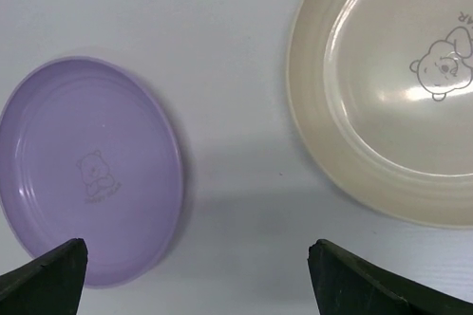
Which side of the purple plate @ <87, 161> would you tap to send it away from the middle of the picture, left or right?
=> Right
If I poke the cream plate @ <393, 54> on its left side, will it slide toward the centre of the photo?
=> No
